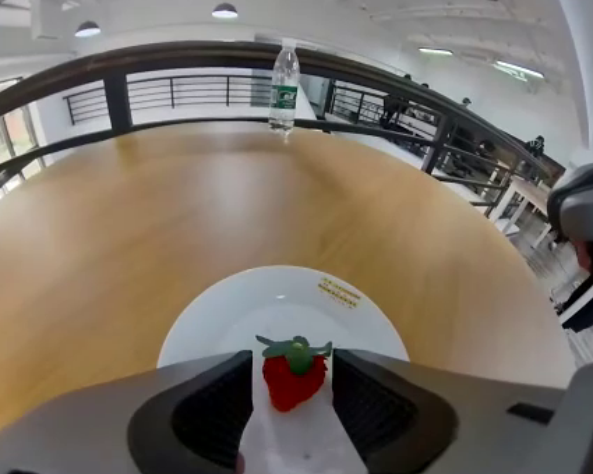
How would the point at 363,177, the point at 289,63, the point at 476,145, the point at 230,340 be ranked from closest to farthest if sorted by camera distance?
the point at 230,340 → the point at 363,177 → the point at 289,63 → the point at 476,145

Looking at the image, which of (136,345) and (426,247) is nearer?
(136,345)

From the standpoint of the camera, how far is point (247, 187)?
277 millimetres

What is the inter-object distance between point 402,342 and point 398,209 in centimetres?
21.6

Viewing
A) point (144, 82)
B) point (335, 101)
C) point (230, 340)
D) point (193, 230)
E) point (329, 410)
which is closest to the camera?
point (329, 410)

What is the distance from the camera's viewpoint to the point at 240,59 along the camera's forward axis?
1.612ft

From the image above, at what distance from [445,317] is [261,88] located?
659.4 cm

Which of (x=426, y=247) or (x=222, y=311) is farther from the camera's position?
(x=426, y=247)

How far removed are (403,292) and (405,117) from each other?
4896mm

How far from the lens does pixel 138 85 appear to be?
3868 mm

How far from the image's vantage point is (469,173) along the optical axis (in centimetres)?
297.8

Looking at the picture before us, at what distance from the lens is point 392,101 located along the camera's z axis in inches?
159.04

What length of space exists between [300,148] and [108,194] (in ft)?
1.207

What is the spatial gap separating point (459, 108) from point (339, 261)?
3.935 feet

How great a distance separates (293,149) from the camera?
43.0 cm

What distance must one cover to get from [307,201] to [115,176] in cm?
30.7

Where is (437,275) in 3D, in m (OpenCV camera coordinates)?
(0.149, 0.039, 0.197)

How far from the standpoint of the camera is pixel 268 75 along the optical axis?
5.027 metres

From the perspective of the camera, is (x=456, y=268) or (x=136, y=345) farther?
(x=456, y=268)

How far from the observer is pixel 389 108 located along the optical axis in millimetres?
4157

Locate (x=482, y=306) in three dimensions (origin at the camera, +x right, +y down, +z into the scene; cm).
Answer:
(19.3, 6.9, 17.1)

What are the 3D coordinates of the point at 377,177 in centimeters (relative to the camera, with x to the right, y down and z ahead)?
(15.2, -11.2, 37.7)

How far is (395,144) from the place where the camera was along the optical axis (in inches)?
169.21
